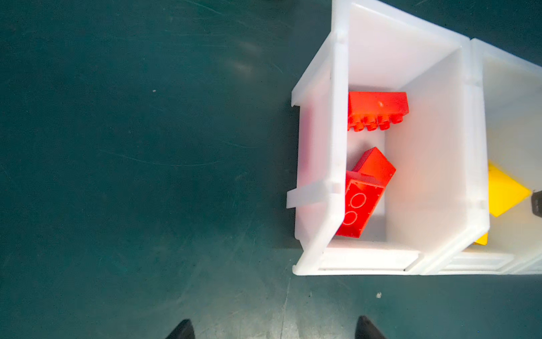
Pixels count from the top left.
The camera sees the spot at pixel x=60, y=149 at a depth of 16.3 cm.
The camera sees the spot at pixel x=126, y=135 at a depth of 17.6 cm.
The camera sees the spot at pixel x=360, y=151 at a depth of 23.1 cm.
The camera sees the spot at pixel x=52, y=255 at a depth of 14.9 cm.
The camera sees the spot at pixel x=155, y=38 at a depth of 19.7 cm.
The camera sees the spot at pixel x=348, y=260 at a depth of 16.6 cm.
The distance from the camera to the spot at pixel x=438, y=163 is 18.2 cm.
